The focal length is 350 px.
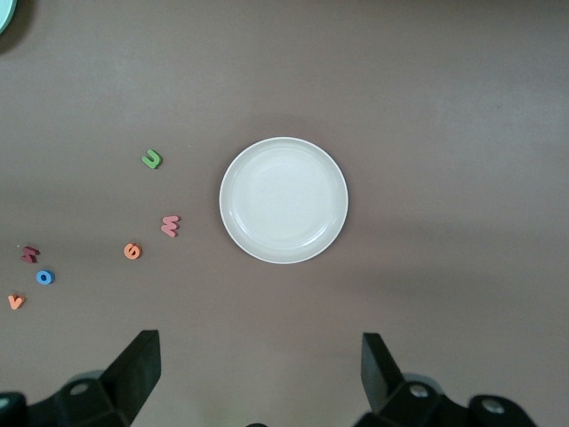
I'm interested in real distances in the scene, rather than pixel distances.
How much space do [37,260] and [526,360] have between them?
34.17 inches

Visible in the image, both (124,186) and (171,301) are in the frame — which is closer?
(124,186)

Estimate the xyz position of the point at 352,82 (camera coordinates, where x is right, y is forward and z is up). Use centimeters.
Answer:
(9.9, 51.5, 19.9)

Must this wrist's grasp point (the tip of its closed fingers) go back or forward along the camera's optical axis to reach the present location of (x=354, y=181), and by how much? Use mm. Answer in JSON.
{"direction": "forward", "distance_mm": 382}

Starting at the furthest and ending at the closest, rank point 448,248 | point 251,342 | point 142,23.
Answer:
1. point 251,342
2. point 448,248
3. point 142,23

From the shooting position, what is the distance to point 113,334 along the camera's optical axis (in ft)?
1.99

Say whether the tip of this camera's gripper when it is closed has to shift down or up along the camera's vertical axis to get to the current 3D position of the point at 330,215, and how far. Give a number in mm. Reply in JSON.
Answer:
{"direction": "up", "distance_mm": 58}

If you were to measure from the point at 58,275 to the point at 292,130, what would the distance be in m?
0.47

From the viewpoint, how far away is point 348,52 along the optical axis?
50.7 centimetres

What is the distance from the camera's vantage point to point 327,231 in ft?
1.80

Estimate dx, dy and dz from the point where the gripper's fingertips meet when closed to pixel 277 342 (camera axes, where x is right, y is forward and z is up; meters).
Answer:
(-0.005, 0.441, -0.164)

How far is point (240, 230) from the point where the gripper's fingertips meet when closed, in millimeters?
396

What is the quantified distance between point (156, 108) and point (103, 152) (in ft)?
0.37

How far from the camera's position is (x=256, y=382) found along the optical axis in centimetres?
62.2

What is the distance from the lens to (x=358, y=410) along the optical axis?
0.63 m

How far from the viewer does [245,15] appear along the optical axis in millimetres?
498

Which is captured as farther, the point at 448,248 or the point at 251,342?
the point at 251,342

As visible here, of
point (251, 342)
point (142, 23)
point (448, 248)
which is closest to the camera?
point (142, 23)

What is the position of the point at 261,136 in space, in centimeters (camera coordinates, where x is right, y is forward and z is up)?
(-3.9, 53.4, 12.1)

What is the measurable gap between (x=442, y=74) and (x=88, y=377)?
1.852 feet

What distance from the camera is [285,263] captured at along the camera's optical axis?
0.57m

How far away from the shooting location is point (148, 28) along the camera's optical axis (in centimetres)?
50.3

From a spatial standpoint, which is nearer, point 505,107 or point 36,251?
point 505,107

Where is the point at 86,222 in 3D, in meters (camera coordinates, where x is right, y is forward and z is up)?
(-0.331, 0.566, -0.013)

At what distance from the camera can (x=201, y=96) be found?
522 mm

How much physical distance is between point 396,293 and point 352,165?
23.1 cm

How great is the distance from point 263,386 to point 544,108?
65.2 centimetres
